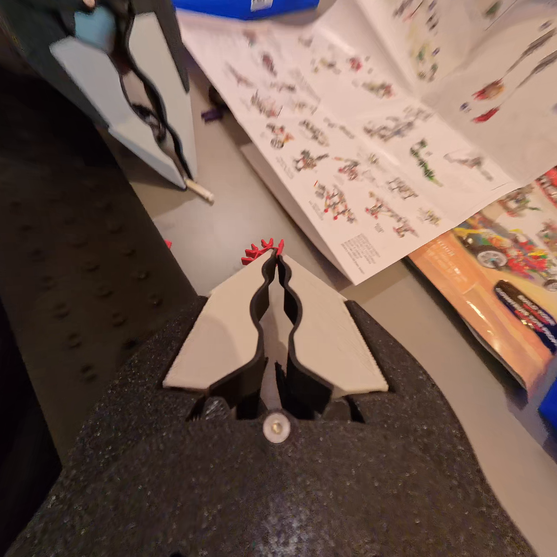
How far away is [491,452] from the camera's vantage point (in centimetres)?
17.1

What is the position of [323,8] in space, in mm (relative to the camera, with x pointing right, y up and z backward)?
(77, 462, -401)

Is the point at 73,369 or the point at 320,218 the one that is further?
the point at 320,218

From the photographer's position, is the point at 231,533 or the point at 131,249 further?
the point at 131,249

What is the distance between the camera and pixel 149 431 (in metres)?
0.05

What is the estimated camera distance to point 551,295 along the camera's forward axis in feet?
0.73

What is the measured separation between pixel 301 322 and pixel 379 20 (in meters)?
0.48

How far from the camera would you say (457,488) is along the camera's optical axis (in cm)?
4.3

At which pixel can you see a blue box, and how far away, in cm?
(241, 7), 32.0 cm

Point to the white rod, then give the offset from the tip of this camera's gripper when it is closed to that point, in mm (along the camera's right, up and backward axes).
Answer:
(201, 190), offset (-70, 64, -57)

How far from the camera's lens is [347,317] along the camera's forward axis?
0.09 meters

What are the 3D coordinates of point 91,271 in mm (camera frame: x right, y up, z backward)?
(-123, 4, -154)

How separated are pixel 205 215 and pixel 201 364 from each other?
166mm

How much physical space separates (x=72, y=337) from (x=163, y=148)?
0.632ft

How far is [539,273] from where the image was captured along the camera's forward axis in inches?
9.37

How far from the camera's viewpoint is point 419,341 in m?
0.20

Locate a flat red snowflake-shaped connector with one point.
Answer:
[261, 250]

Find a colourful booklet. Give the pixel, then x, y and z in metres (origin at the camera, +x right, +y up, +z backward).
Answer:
(497, 286), at (0.204, -0.007, -0.218)

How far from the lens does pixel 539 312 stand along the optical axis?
209mm

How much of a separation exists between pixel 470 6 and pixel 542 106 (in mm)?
158

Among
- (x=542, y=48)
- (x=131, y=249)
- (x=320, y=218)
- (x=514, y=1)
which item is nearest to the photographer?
(x=131, y=249)
